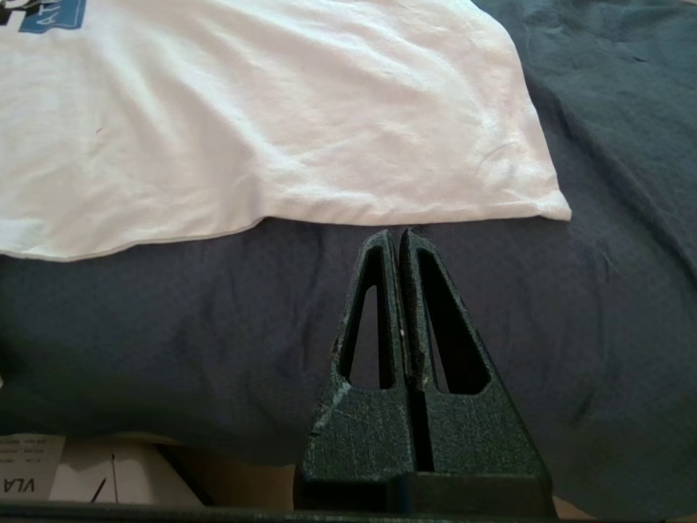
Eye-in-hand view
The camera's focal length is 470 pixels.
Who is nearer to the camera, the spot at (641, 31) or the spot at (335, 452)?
the spot at (335, 452)
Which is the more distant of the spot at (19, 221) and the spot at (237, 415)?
the spot at (237, 415)
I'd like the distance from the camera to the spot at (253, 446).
370 mm
